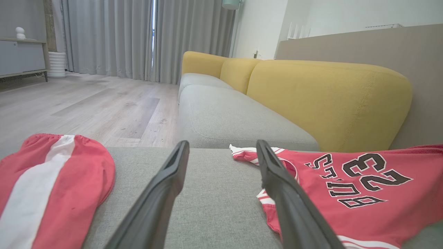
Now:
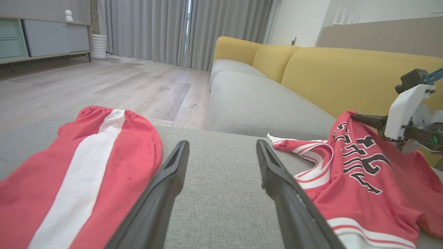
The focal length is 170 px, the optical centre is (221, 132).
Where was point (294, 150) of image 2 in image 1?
[252, 160]
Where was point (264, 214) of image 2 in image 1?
[215, 226]
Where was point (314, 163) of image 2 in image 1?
hidden
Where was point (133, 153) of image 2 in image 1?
[81, 181]
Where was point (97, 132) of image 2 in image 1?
[42, 161]
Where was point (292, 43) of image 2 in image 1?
[255, 56]
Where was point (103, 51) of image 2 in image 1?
[61, 69]
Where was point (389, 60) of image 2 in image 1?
[332, 69]
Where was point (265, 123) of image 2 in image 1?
[229, 135]
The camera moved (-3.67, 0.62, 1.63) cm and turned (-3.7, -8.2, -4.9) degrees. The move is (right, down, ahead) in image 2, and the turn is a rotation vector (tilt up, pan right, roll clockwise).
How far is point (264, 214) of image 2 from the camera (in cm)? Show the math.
In image 1: (215, 226)
Lens distortion: small
Corrected for the turn = (215, 226) rotated by (3.7, 8.2, 4.9) degrees = (232, 213)
Disparity in x = 232 - 264 = -32 px
Pixels from centre = 232 - 221 = 11 px
Depth = (focal length * move right - pixels from centre * move ahead) / disparity = (170 * (-3.67) - 11 * 1.63) / (-32) = (-623.9 - 17.93) / (-32) = -641.83 / (-32) = 20.1 cm
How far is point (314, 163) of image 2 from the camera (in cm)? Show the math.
In image 1: hidden, so can't triangulate
Estimated depth ~ 31.9 cm
